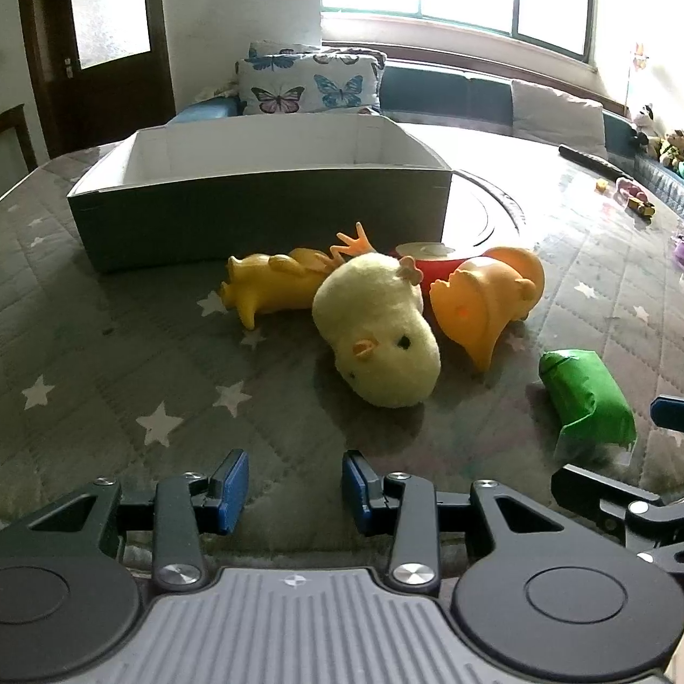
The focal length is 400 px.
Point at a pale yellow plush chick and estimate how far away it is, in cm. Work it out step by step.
Location: (381, 340)
Edges: (358, 256), (391, 407)
Apparent span = sqrt((391 - 358)^2 + (407 - 256)^2) = 155 px
True span: about 7.2 cm
Depth = focal length * true span / apparent span = 400 * 7.2 / 155 = 18.6 cm
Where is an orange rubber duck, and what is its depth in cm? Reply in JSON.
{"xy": [483, 302], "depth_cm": 18.5}
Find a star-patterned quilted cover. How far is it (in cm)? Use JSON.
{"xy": [52, 361], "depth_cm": 22.5}
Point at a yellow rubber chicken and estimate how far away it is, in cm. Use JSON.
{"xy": [273, 291], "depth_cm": 21.3}
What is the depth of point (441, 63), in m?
1.601
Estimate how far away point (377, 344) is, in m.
0.169
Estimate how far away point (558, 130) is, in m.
1.392
